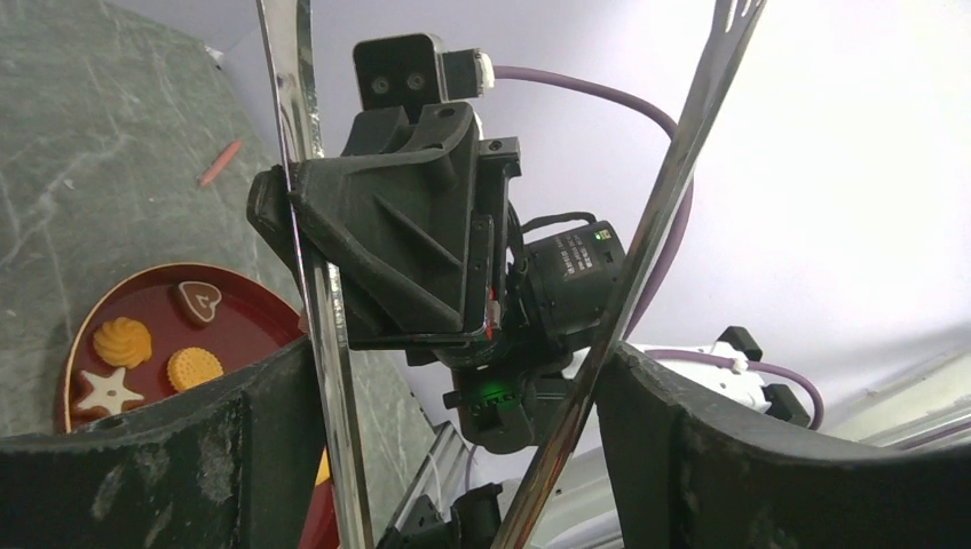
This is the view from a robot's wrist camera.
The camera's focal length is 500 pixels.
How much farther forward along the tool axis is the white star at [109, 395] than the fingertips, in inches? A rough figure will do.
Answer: 3 inches
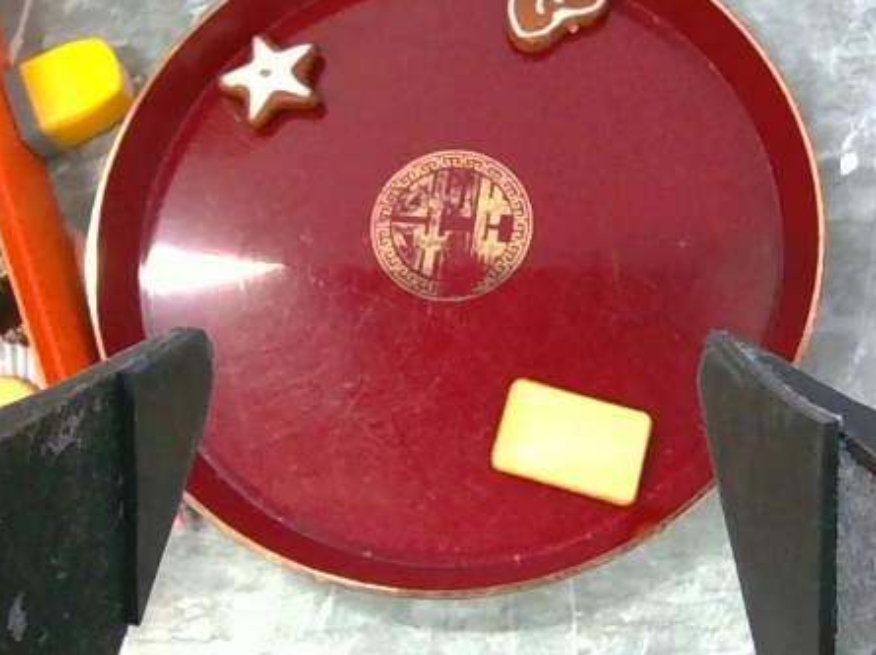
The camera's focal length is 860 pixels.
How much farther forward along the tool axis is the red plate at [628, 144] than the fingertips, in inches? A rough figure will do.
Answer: 8 inches
